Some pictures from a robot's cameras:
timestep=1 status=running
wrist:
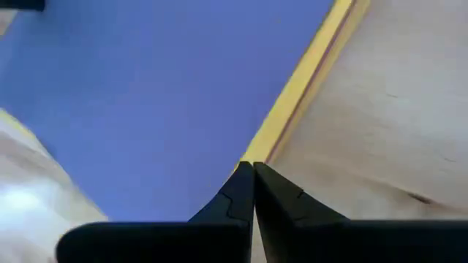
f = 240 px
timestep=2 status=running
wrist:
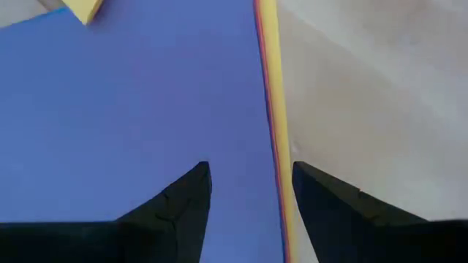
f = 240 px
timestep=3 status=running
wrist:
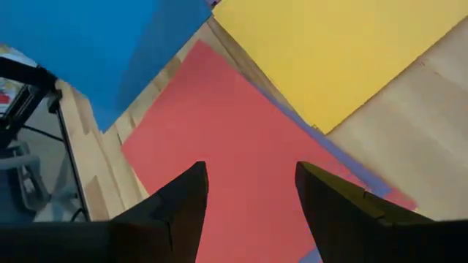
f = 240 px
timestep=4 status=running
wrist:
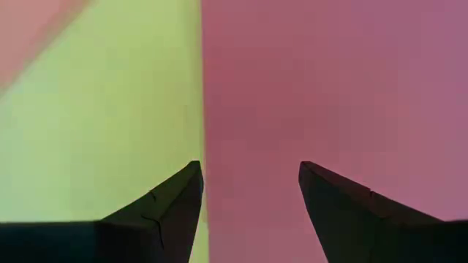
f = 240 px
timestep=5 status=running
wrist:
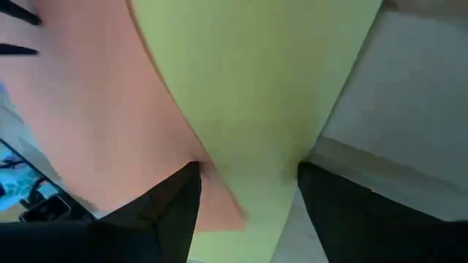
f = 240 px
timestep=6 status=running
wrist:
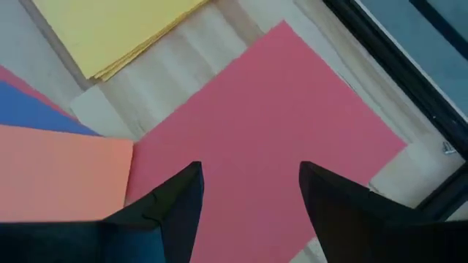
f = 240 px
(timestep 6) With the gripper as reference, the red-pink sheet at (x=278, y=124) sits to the right.
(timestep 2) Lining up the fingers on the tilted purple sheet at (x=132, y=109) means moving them 89 millimeters to the left and 8 millimeters up.
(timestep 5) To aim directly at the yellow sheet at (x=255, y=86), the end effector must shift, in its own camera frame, up.
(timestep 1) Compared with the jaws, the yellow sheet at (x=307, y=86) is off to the right.
